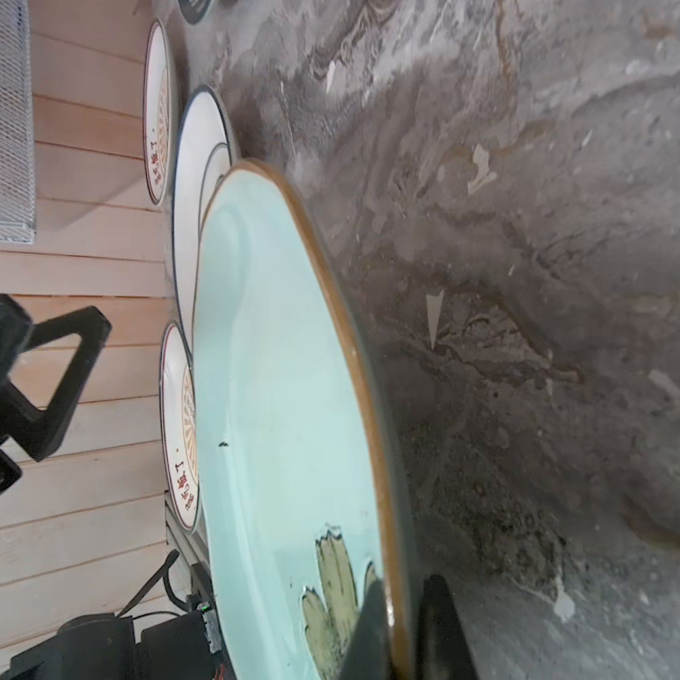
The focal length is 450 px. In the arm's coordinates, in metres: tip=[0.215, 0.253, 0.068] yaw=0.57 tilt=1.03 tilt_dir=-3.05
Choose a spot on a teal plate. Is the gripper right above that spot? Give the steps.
Teal plate: pixel (299, 463)
Going straight down, the gripper lands at: (561, 530)
Error right in the picture ≈ -0.084 m
Error up in the picture ≈ 0.005 m
Picture right, in the arm's axes = (cos(yaw), sin(yaw)) = (cos(0.57), sin(0.57)) = (0.842, 0.540)
Picture up, in the arm's axes = (-sin(yaw), cos(yaw)) = (-0.540, 0.842)
Move = error right × picture right + error up × picture up = -0.084 × (0.842, 0.540) + 0.005 × (-0.540, 0.842) = (-0.073, -0.041) m
Target = tip + move = (0.215, 0.253) + (-0.073, -0.041) = (0.142, 0.212) m
Length of the move = √((-0.073)² + (-0.041)²) = 0.084 m
Lined up (within 0.02 m)? 0.084 ≥ 0.02, so no
